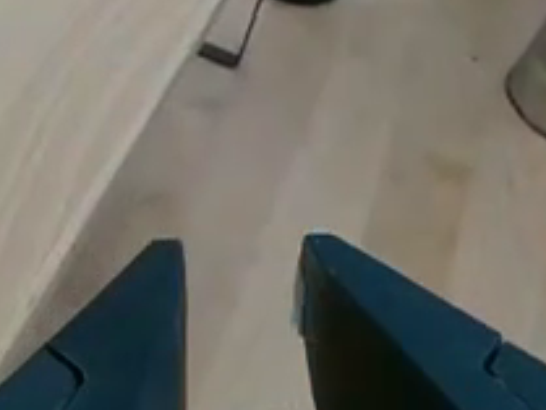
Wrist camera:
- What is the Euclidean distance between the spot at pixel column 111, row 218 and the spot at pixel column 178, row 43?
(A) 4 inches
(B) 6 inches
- B
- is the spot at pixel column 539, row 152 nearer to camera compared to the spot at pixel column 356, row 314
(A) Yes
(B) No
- B
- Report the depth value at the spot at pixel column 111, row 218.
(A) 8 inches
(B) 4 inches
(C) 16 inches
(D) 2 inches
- C
